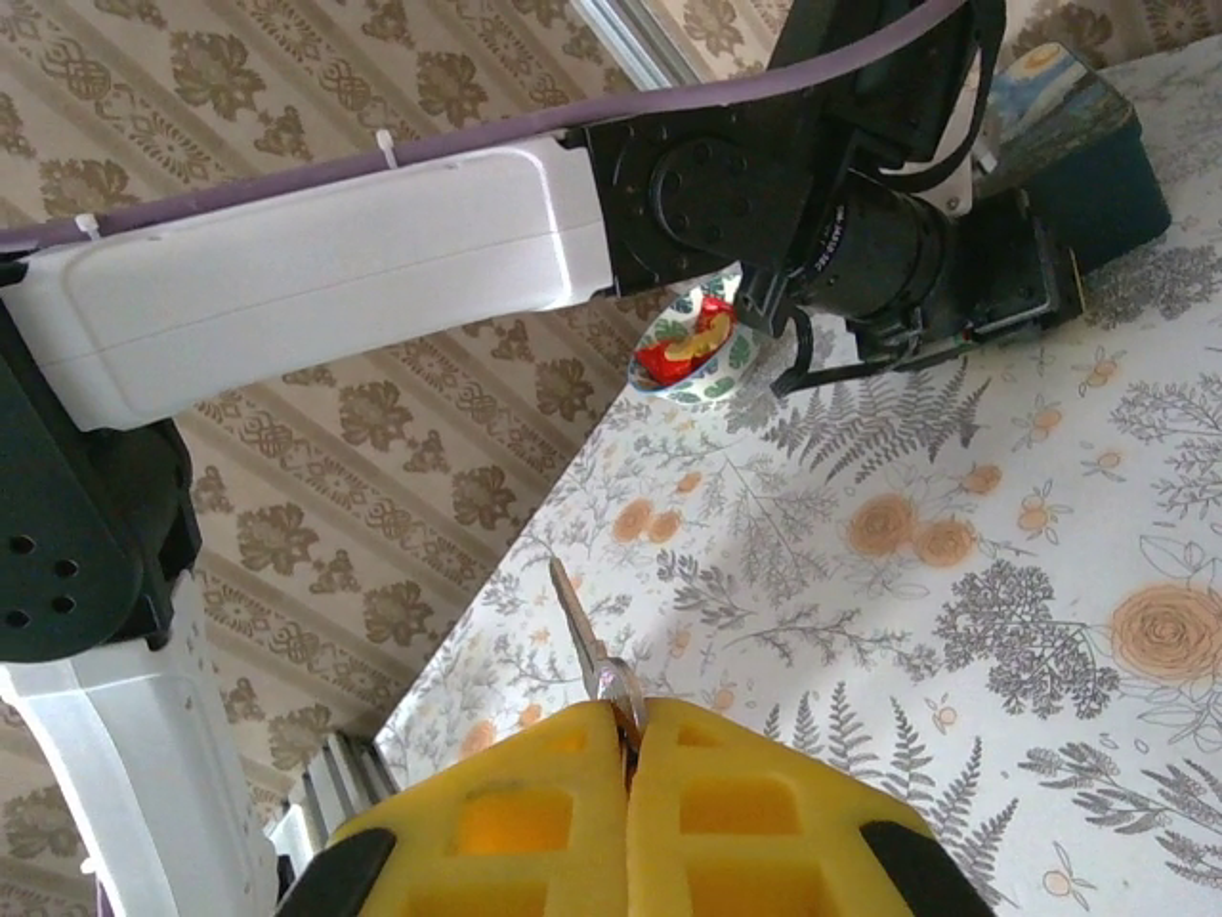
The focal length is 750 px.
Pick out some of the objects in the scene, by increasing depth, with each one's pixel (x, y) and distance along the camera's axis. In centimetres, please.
- dark green box: [1072, 140], 37.7 cm
- patterned bowl: [724, 373], 55.3 cm
- red and yellow candy: [667, 362], 58.7 cm

